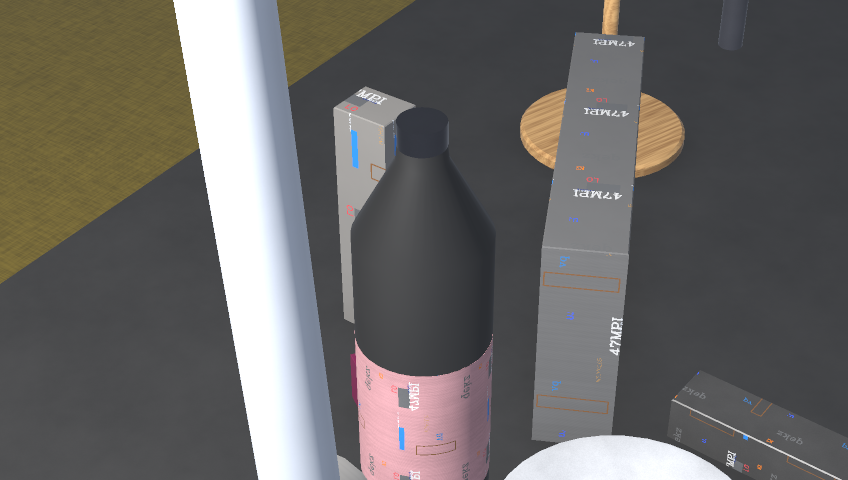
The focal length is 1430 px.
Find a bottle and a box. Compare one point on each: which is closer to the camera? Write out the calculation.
Bottle: at (423, 313), depth ≈ 84.3 cm
Box: at (588, 241), depth ≈ 94.7 cm
Compare the depths: 84.3 < 94.7
Closer to the camera: bottle
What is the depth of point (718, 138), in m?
1.379
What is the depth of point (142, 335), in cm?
114.6
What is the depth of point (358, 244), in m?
0.846
